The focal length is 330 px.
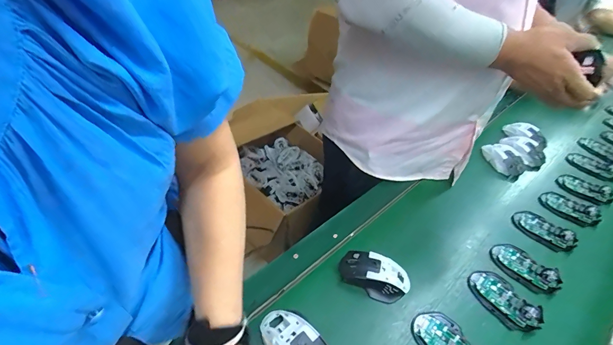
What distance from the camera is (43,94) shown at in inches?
6.18

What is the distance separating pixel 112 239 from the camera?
20.8cm

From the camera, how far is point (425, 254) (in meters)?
0.808

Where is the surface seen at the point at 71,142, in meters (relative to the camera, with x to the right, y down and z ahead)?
(-0.122, -0.016, 0.172)

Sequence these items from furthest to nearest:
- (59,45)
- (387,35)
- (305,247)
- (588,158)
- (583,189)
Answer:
(588,158), (583,189), (305,247), (387,35), (59,45)

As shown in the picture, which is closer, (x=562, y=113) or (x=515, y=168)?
(x=515, y=168)

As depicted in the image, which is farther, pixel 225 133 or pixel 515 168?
pixel 515 168

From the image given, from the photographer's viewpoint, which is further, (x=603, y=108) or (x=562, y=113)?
(x=603, y=108)

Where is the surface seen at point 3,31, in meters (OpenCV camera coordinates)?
(-0.130, -0.060, 0.142)

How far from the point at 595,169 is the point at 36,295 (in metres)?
1.125

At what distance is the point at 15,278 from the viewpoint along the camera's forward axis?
167 millimetres

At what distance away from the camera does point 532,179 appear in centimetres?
80.9

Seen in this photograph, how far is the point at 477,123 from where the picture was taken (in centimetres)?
65.8

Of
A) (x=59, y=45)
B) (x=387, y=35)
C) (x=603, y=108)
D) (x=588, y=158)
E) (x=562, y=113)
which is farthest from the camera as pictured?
(x=603, y=108)

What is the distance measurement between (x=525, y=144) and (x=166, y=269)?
0.903 meters

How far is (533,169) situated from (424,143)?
0.363 metres

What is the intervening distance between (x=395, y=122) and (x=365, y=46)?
0.181 meters

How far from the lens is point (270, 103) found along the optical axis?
5.113ft

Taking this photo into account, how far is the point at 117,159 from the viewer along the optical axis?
194mm

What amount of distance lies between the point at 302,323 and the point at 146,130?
36.3cm

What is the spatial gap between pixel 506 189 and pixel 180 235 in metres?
0.736

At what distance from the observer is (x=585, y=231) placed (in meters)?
0.698

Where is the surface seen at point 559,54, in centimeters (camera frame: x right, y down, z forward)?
(36.6, -17.1, 48.0)
